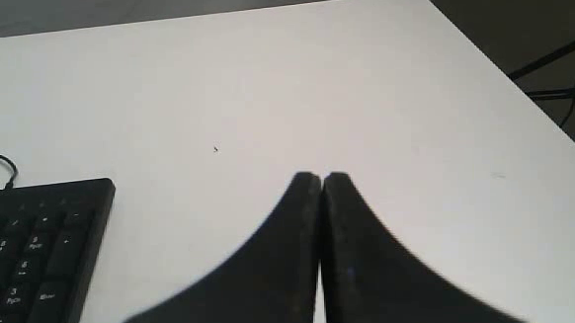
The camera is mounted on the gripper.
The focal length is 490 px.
the keyboard at (53,222) lateral side	Left.
